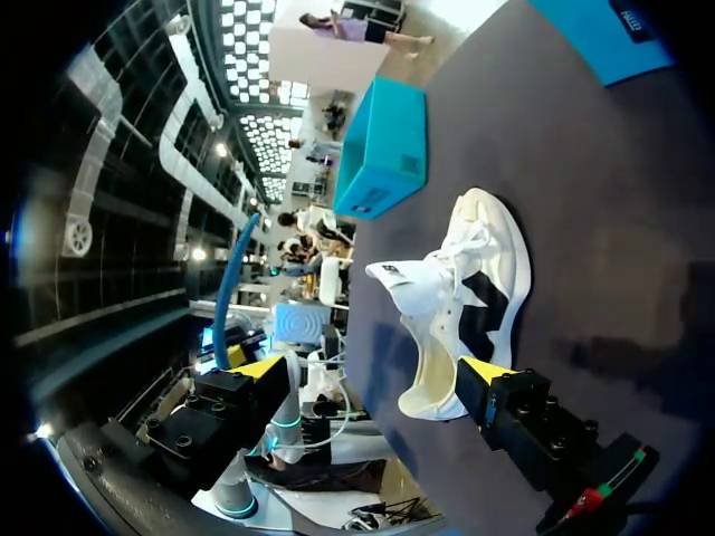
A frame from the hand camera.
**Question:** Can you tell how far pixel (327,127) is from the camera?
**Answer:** Approximately 6.06 meters.

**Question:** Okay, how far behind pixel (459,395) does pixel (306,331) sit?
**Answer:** I'd say 3.04 meters.

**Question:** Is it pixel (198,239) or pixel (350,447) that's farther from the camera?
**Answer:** Pixel (198,239) is the more distant one.

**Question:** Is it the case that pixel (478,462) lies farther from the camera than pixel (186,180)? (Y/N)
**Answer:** N

